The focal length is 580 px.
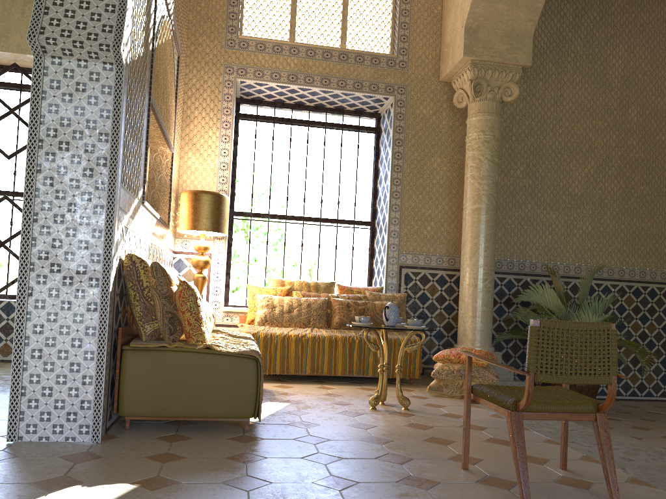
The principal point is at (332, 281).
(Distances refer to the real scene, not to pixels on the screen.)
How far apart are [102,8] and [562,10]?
30.6 ft

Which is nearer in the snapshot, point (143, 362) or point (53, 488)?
point (53, 488)

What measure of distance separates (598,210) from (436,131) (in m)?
3.50

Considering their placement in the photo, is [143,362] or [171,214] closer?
[143,362]

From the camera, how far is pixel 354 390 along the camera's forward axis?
8148mm

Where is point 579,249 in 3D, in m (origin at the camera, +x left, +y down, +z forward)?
(-4.67, -0.62, 10.91)

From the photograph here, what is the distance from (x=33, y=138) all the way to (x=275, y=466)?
3.21m

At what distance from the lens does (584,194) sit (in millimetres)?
10950

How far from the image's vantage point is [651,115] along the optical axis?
11231 mm

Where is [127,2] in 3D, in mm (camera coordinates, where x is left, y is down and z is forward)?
(1682, -2279, 4705)

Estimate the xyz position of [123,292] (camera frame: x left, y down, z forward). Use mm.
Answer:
(1982, 105, 5459)

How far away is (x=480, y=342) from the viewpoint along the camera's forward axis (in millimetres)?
9544

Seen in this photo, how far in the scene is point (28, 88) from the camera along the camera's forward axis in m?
9.88

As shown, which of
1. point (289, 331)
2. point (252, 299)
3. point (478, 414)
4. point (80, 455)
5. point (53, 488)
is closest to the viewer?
point (53, 488)

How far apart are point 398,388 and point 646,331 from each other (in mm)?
6771

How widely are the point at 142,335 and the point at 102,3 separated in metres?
2.84

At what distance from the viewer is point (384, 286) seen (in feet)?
33.8

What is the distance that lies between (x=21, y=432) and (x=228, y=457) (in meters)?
1.66

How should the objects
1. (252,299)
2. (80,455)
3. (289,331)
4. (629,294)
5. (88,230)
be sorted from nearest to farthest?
(80,455) < (88,230) < (289,331) < (252,299) < (629,294)

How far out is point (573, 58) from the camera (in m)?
11.0

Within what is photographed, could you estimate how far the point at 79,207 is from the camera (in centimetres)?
467

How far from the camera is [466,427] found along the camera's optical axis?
4459mm

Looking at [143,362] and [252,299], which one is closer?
[143,362]
